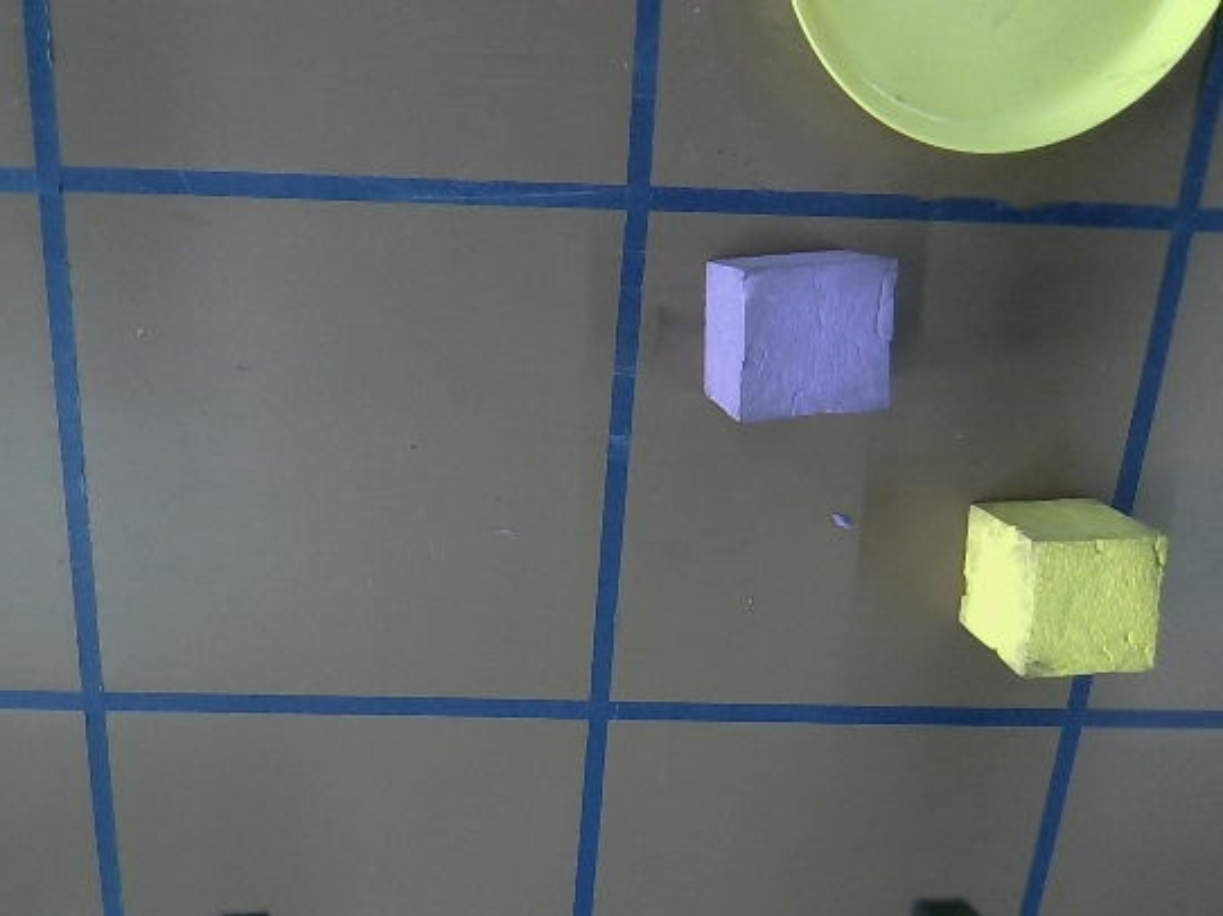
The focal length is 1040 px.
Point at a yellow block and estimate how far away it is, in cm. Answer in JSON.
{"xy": [1066, 574], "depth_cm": 43.4}
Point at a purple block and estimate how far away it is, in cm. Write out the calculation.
Location: (799, 326)
Opposite edges: (705, 336), (890, 336)
Size in the image = 890 - 705 = 185 px
Real size ≈ 7.6 cm
Depth = focal length · real size / size in the image = 1040 · 7.6 / 185 = 42.7 cm
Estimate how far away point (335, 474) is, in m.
0.474
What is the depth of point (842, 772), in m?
0.530
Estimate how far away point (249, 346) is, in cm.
45.5
